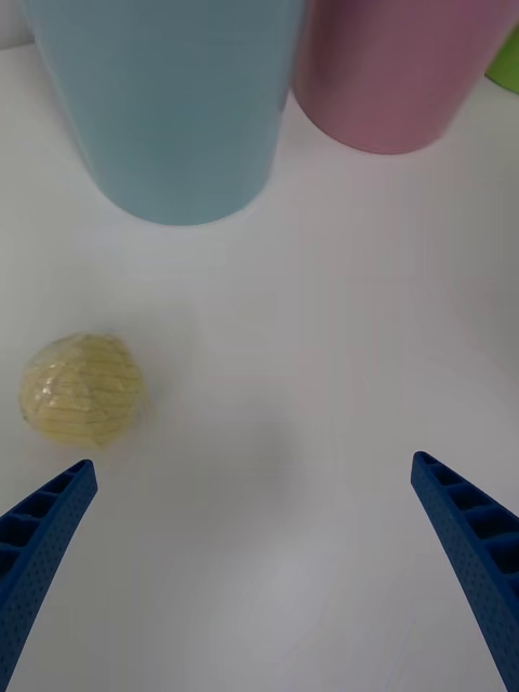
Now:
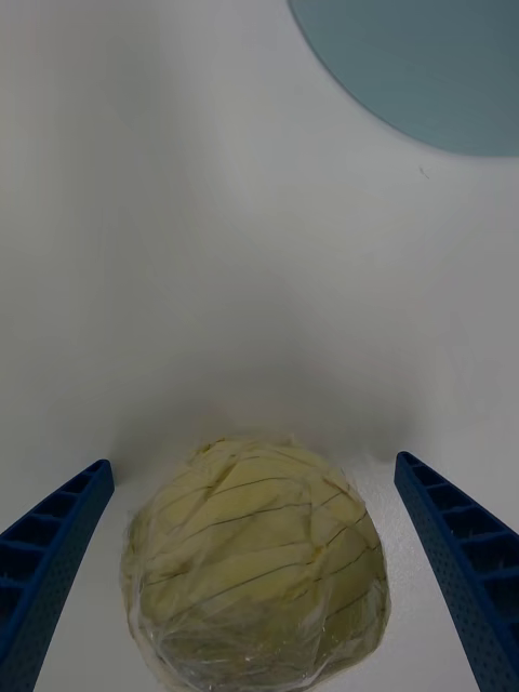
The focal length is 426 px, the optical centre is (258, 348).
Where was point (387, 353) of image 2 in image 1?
[154, 311]
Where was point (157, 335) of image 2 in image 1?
[38, 322]
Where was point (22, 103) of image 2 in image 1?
out of view
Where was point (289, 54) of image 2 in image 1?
[95, 201]
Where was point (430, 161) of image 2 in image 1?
[165, 230]
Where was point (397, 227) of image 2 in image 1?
[152, 258]
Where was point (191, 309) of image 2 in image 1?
[55, 308]
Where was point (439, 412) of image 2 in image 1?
[184, 333]
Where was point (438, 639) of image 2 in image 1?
[204, 452]
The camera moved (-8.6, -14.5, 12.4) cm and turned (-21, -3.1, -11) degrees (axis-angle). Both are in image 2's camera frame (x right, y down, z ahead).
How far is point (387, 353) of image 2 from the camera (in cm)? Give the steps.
In image 1: (154, 311)
Lens distortion: small
Without the rotation = (154, 311) rotated by (21, 3.1, 11) degrees = (194, 123)
Shift in y = 123 - 353 = -230 px
Pixels from centre = 123 - 348 = -225 px
Depth = (focal length * move down - pixels from centre * move ahead) / shift = (426 * (-14.5) - (-225) * 12.4) / (-230) = (-6177 - (-2790)) / (-230) = -3387 / (-230) = 14.7 cm
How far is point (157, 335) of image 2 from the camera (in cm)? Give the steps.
In image 1: (38, 322)
Lens distortion: small
Without the rotation = (38, 322) rotated by (21, 3.1, 11) degrees = (69, 113)
Shift in y = 113 - 335 = -222 px
Pixels from centre = 113 - 348 = -235 px
Depth = (focal length * move down - pixels from centre * move ahead) / shift = (426 * (-14.5) - (-235) * 12.4) / (-222) = (-6177 - (-2914)) / (-222) = -3263 / (-222) = 14.7 cm
